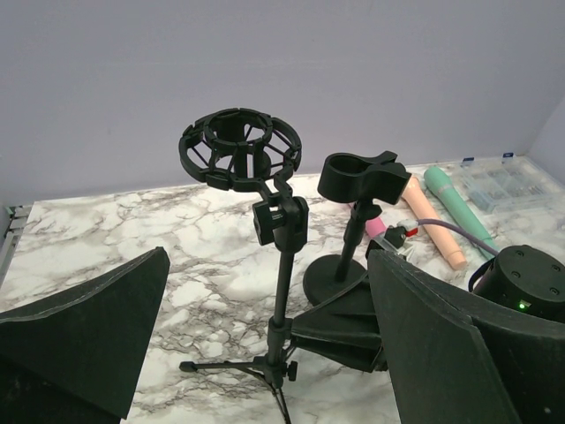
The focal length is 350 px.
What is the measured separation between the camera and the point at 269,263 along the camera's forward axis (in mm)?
571

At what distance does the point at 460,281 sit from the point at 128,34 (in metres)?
0.644

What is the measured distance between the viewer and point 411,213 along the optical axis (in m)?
0.687

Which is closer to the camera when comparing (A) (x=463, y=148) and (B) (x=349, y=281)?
(B) (x=349, y=281)

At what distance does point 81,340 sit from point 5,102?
0.603 m

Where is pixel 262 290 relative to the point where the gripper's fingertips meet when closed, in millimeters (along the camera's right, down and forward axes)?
(-28, 95, 384)

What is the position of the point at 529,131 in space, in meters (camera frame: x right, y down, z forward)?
(0.603, -0.210, 0.843)

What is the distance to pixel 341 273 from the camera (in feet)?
1.705

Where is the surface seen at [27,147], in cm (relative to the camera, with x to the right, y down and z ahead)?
(-42.8, -11.5, 56.9)

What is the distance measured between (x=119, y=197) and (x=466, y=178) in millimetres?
739

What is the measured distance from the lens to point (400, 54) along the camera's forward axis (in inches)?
24.41

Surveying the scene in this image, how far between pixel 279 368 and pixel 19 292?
1.308 feet

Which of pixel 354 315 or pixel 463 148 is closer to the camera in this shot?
pixel 354 315

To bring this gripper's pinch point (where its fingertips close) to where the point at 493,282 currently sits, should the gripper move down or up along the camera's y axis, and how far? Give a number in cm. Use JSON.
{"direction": "down", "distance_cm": 3.4}

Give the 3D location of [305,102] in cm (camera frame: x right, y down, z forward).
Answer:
(3.9, -21.1, 64.3)

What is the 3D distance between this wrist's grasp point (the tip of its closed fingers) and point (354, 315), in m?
0.199

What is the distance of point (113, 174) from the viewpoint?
64.8cm

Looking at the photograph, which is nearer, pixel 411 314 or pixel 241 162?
pixel 411 314

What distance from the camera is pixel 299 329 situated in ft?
1.060

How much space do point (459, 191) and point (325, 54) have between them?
0.418m

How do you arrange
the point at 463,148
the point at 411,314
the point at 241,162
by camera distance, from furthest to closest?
the point at 463,148 > the point at 241,162 > the point at 411,314

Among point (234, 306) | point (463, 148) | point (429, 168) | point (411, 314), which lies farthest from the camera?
point (463, 148)

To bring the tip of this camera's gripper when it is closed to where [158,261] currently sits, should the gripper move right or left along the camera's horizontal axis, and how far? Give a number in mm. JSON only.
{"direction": "left", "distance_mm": 45}

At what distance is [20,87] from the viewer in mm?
507

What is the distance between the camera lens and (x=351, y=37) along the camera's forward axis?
1.894 feet

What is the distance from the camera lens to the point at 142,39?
19.87 inches

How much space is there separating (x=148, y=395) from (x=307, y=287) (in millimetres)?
253
